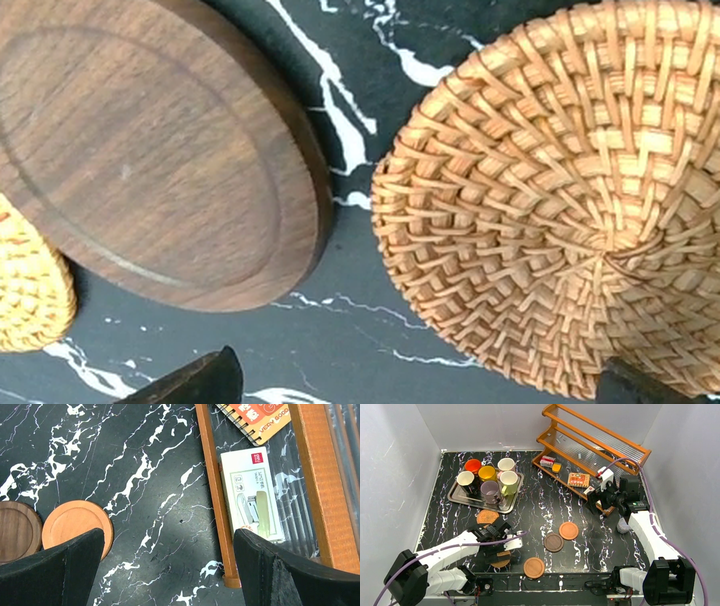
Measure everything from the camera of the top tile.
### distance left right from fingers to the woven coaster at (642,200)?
4.1 cm to the right

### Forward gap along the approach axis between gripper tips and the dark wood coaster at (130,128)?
2.9 cm

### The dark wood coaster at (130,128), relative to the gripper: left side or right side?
Left

